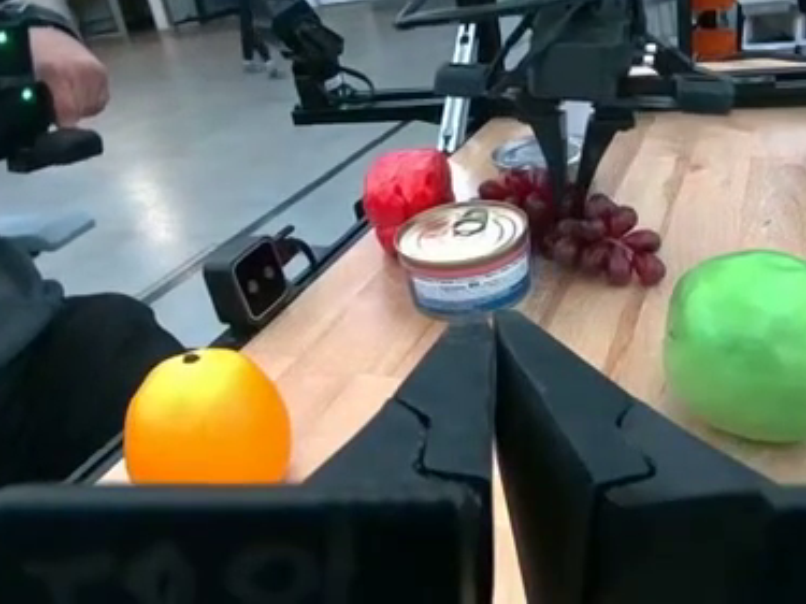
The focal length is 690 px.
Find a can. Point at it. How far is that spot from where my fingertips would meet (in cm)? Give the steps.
Where the fingertips would meet: pixel (486, 338), depth ≈ 10.9 cm
Can: pixel (461, 256), depth ≈ 41.2 cm
Ahead = object depth - fingertip depth = 41.2 - 10.9 = 30.3 cm
Right of the fingertips ≈ 1.4 cm
Down from the fingertips ≈ 0.3 cm
Straight-line distance = √(ahead² + right² + down²) = √(30.3² + 1.4² + 0.3²) = 30.3 cm
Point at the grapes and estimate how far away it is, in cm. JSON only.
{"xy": [589, 233], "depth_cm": 44.1}
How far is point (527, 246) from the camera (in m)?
0.433
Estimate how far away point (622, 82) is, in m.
0.423
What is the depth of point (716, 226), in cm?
47.6
